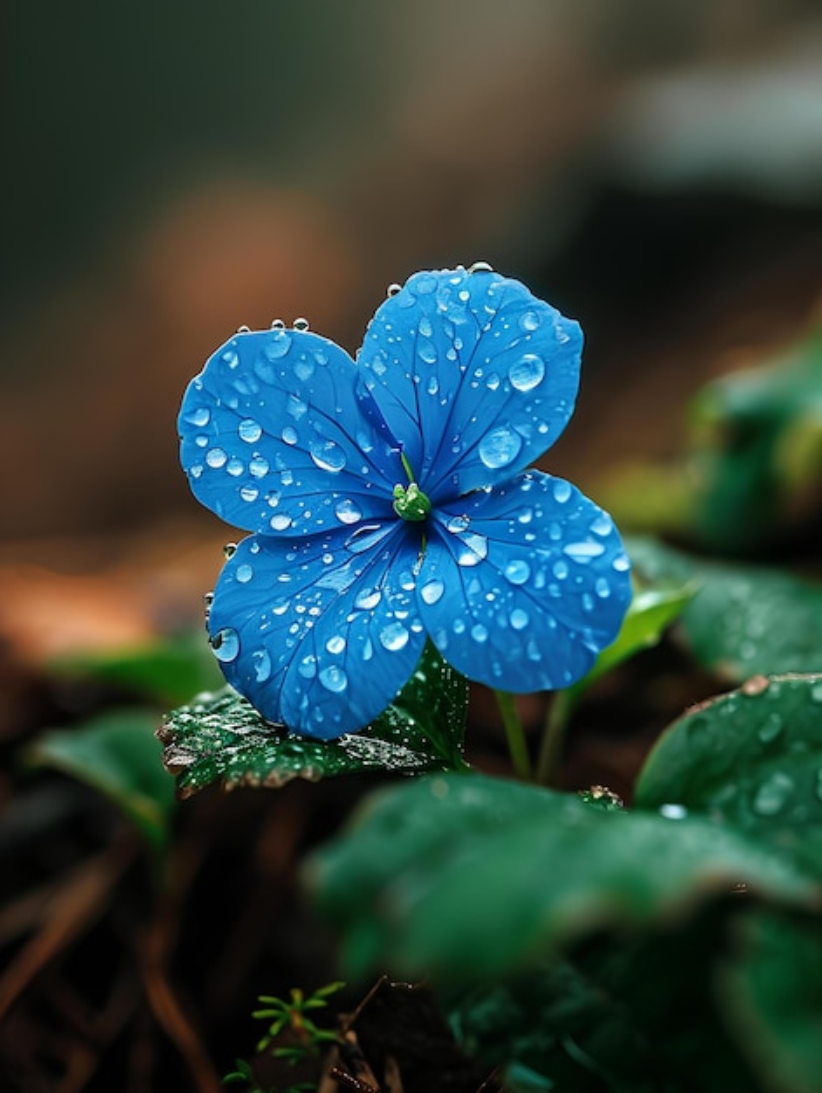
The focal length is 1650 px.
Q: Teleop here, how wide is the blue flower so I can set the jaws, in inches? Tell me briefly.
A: Around 1.4 in, I'd say.
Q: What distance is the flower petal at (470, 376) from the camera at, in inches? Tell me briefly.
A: Close to 4.9 in.
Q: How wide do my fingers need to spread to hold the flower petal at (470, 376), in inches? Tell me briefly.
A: Roughly 0.6 in.
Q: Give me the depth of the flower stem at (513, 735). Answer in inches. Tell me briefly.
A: It's roughly 5.1 in from the lens.
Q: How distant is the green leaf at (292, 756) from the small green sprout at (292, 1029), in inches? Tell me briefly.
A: Close to 1.1 in.
